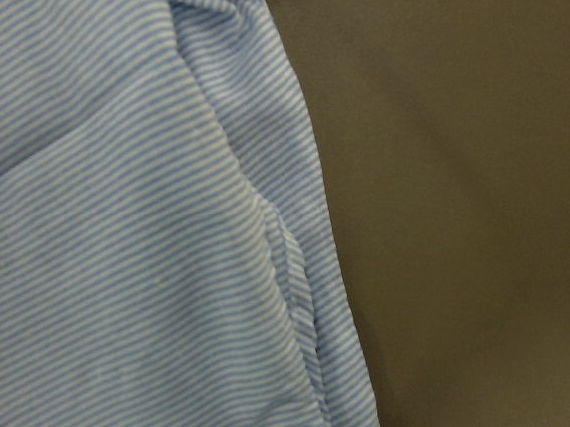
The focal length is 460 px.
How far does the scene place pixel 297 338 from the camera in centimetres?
14.1

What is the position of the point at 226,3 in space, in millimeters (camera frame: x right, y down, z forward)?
(-18, -64, 142)

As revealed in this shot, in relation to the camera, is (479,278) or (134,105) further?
(479,278)

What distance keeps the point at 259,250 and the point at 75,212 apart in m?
0.053

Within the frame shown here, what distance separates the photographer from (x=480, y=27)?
152 millimetres

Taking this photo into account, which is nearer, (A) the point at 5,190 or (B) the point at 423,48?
(A) the point at 5,190

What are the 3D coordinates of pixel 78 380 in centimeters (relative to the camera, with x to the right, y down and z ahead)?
(-6.1, 4.9, 13.5)

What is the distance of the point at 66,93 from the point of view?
5.13 inches

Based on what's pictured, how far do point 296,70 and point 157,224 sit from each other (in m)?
0.069

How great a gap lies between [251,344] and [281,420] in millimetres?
25

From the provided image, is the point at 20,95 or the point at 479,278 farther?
the point at 479,278

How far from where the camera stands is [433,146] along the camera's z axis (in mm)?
152

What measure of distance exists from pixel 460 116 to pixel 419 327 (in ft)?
0.233

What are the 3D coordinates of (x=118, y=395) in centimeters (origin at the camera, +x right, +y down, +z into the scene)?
(-4.9, 5.4, 13.5)

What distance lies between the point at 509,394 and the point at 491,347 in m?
0.017

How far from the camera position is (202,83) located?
0.460ft

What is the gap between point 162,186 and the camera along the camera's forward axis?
0.413 feet

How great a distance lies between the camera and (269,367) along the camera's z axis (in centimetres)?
13.2

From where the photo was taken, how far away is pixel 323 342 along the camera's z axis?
14.6cm

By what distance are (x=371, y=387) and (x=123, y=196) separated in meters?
0.095

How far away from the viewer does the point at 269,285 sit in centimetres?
13.3
